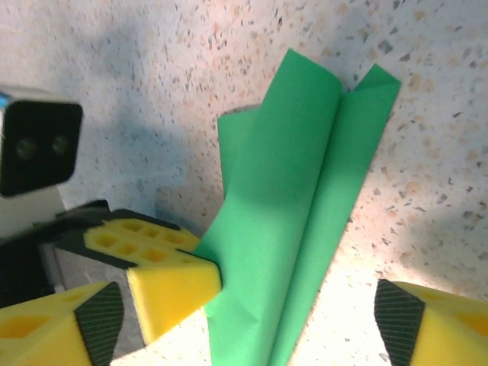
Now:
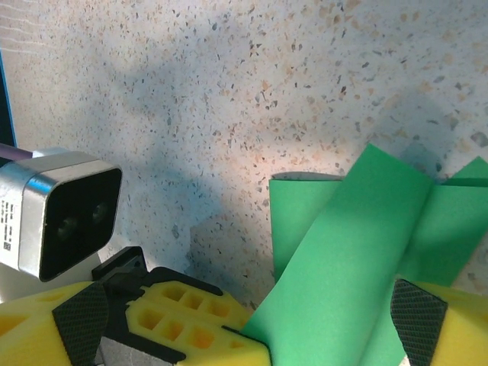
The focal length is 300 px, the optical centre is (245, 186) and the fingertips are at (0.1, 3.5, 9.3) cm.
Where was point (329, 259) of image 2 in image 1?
[263, 162]
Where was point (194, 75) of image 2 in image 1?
[155, 27]
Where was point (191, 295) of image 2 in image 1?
[149, 228]
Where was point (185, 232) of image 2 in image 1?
[149, 184]
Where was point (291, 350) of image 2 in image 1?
[238, 263]
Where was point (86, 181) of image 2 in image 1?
[44, 108]
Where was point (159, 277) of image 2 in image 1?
[120, 215]
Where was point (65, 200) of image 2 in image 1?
[24, 121]
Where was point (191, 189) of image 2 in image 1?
[154, 139]
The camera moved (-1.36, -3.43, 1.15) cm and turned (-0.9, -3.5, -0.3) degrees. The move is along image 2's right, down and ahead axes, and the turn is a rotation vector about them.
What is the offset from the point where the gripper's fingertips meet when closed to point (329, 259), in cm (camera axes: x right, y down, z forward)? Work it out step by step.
Match in image 1: (263, 162)
Lens distortion: small
With the camera's turn undone = (263, 162) rotated by (0.9, 3.5, 0.3) degrees = (282, 157)
Disparity in y = 157 − 259 = -102 px
Pixels from centre = 157 − 186 = -29 px
Depth = (focal length × move down − pixels from centre × move ahead) / disparity = (300 × (-3.43) − (-29) × 1.15) / (-102) = (-1029 − (-33.35)) / (-102) = -995.65 / (-102) = 9.8 cm
Right of the camera = (x − centre x) × depth / focal length = (329 − 245) × 9.8 / 300 = 2.7 cm
Down from the camera = (y − centre y) × depth / focal length = (259 − 186) × 9.8 / 300 = 2.4 cm
Offset = (right, down, depth) − fingertips = (2.7, 2.4, 9.8) − (0.1, 3.5, 9.3) = (2.6, -1.1, 0.5) cm
Between the fingers? maybe
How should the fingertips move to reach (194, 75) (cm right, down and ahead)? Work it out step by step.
Match in image 1: (155, 27)
Lens distortion: small
With the camera's turn undone = (155, 27) rotated by (0.9, 3.5, 0.3) degrees = (175, 23)
Disparity in y = 23 − 75 = -52 px
Pixels from centre = 23 − 186 = -163 px
Depth = (focal length × move down − pixels from centre × move ahead) / disparity = (300 × (-3.43) − (-163) × 1.15) / (-52) = (-1029 − (-187.45)) / (-52) = -841.55 / (-52) = 16.2 cm
Right of the camera = (x − centre x) × depth / focal length = (194 − 245) × 16.2 / 300 = -2.8 cm
Down from the camera = (y − centre y) × depth / focal length = (75 − 186) × 16.2 / 300 = -6.0 cm
Offset = (right, down, depth) − fingertips = (-2.8, -6.0, 16.2) − (0.1, 3.5, 9.3) = (-2.9, -9.5, 6.9) cm
Between the fingers? no
